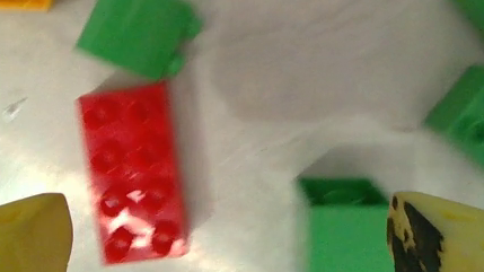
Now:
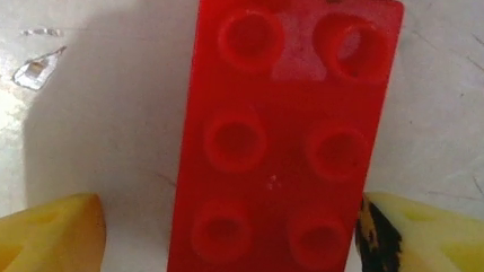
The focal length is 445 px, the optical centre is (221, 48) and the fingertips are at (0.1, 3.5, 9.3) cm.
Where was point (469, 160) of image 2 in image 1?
[234, 150]
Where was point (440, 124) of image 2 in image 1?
[212, 132]
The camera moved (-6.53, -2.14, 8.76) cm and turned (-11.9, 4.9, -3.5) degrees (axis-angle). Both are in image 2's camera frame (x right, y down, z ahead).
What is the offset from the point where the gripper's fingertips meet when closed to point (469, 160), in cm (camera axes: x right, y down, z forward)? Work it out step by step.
Same point in image 1: (234, 150)
Lens distortion: small
With the camera's turn undone = (234, 150) rotated by (11.9, -4.9, 3.5) degrees = (193, 55)
Shift in x = 193 - 469 = -276 px
Pixels from centre = 193 - 221 = -28 px
Depth = (focal length * move right - pixels from centre * move ahead) / shift = (445 * (-6.53) - (-28) * 8.76) / (-276) = (-2905.85 - (-245.28)) / (-276) = -2660.57 / (-276) = 9.6 cm
Right of the camera = (x - centre x) * depth / focal length = (469 - 221) * 9.6 / 445 = 5.4 cm
Down from the camera = (y - centre y) * depth / focal length = (160 - 48) * 9.6 / 445 = 2.4 cm
From the fingertips = (right, down, depth) - fingertips = (5.4, 2.4, 9.6) - (0.1, 3.5, 9.3) = (5.3, -1.1, 0.3) cm
Between the fingers? no
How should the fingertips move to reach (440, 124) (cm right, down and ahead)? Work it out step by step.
Same point in image 1: (212, 132)
Lens distortion: small
With the camera's turn undone = (212, 132) rotated by (11.9, -4.9, 3.5) degrees = (172, 37)
Shift in x = 172 - 440 = -268 px
Pixels from centre = 172 - 221 = -49 px
Depth = (focal length * move right - pixels from centre * move ahead) / shift = (445 * (-6.53) - (-49) * 8.76) / (-268) = (-2905.85 - (-429.24)) / (-268) = -2476.61 / (-268) = 9.2 cm
Right of the camera = (x - centre x) * depth / focal length = (440 - 221) * 9.2 / 445 = 4.5 cm
Down from the camera = (y - centre y) * depth / focal length = (124 - 48) * 9.2 / 445 = 1.6 cm
From the fingertips = (right, down, depth) - fingertips = (4.5, 1.6, 9.2) - (0.1, 3.5, 9.3) = (4.4, -1.9, -0.1) cm
Between the fingers? maybe
